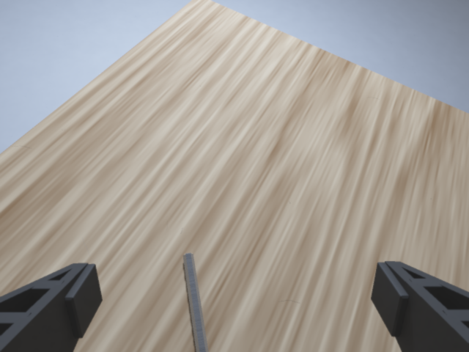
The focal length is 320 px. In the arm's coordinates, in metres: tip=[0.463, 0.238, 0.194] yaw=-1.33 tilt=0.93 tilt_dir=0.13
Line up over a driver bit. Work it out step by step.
Driver bit: at (195, 303)
Spot straight below the gripper: (209, 328)
Gap right in the image ≈ -0.010 m
Gap up in the image ≈ 0.015 m
Image right, in the arm's axes = (cos(yaw), sin(yaw)) = (cos(-1.33), sin(-1.33)) = (0.238, -0.971)
Image up, in the arm's axes = (-sin(yaw), cos(yaw)) = (0.971, 0.238)
Move = gap right · image right + gap up · image up = -0.010 · (0.238, -0.971) + 0.015 · (0.971, 0.238) = (0.012, 0.013) m
Target = tip + move = (0.463, 0.238) + (0.012, 0.013) = (0.475, 0.251) m
Length of the move = √(0.012² + 0.013²) = 0.018 m
Lined up before the move (within 0.02 m)? 0.018 < 0.02, so yes
